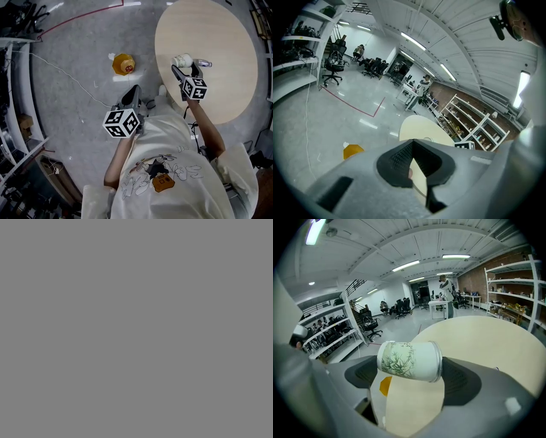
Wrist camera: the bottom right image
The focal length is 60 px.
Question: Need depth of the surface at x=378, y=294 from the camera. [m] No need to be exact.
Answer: Around 5.08 metres.

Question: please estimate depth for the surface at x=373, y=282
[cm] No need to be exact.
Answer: Around 399 centimetres.

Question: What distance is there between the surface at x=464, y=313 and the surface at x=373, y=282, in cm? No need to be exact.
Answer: Around 625 centimetres.

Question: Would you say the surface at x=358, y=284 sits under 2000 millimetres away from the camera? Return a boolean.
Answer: False

